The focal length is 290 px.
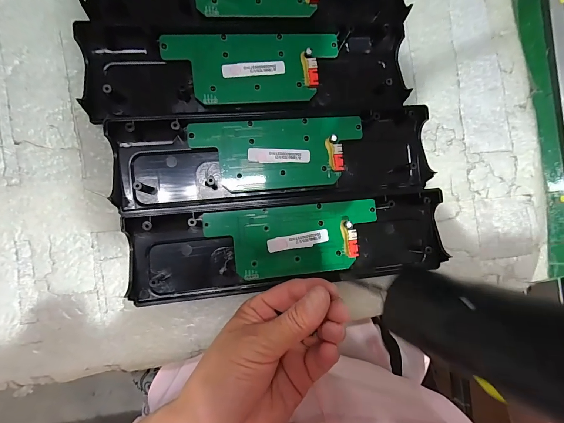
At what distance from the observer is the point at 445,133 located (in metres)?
0.27

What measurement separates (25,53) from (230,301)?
0.795ft

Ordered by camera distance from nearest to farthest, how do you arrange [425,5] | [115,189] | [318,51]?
[115,189] < [318,51] < [425,5]

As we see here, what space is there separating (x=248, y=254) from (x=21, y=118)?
19.5cm

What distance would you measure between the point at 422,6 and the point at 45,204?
351mm

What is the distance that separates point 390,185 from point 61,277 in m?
0.27

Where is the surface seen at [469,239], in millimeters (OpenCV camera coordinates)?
(167, 25, 262)

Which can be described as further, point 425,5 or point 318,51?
point 425,5

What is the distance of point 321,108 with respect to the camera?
0.787ft

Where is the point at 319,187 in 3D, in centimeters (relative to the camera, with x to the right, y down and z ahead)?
(3.0, -2.0, 24.1)

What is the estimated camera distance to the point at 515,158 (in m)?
0.27

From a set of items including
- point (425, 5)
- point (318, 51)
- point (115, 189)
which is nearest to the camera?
point (115, 189)

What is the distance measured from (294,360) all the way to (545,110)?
1.099ft

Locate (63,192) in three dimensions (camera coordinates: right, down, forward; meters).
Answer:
(-0.163, -0.014, 0.220)

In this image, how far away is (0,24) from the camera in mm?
218

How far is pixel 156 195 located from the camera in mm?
226

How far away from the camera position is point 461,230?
26.3 centimetres

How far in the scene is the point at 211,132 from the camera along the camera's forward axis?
0.736 ft

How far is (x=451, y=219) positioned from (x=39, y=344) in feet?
1.12

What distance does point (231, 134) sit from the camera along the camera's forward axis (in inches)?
8.92

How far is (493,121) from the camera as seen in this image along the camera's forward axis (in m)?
0.27

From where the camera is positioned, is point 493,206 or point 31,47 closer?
point 31,47
